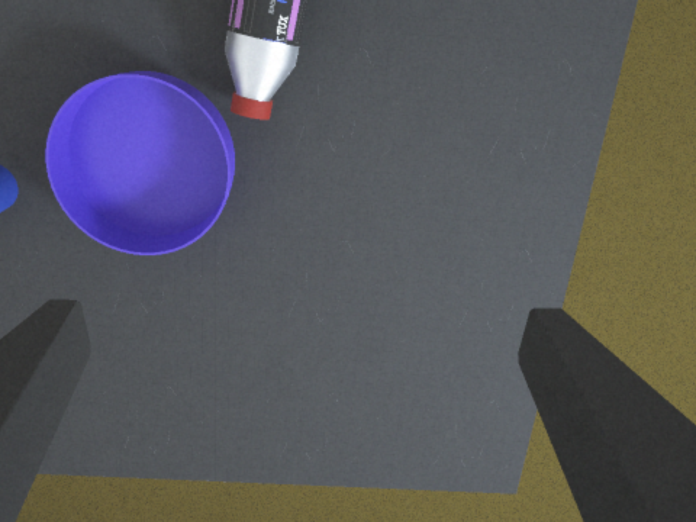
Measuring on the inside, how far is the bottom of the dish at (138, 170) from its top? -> approximately 3.9 centimetres
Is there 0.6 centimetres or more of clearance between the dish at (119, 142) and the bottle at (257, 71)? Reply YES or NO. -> YES
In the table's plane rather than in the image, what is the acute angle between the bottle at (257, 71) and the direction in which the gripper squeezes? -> approximately 79°
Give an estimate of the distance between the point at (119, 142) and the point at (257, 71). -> approximately 13.8 centimetres
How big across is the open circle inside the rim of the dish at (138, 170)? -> approximately 13.4 centimetres
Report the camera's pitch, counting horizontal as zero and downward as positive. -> approximately 68°
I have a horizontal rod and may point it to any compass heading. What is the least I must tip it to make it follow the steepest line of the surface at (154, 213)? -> approximately 0°
